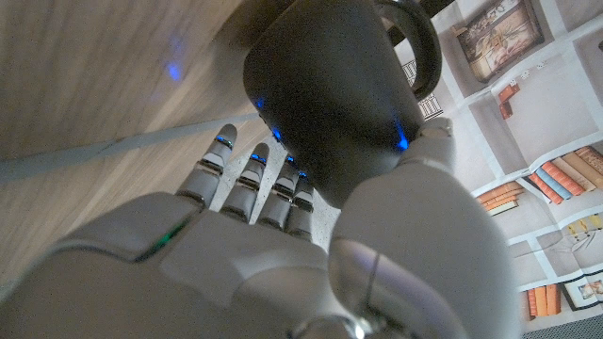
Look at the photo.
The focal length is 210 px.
what is distance of point (134, 176) to the camera
18.5 cm.
is point (535, 166) closer than 100 cm to the camera
Reply YES or NO.
YES.
What is the depth value of point (171, 135)?
15.9 cm.
Please compute the straight-line distance between point (122, 67) and point (448, 78).
58.0 cm.
Kindly provide the distance between point (525, 104) and point (134, 176).
70.2 cm.
Which lies at the greater depth: point (122, 67) or point (525, 104)?
Point (525, 104).
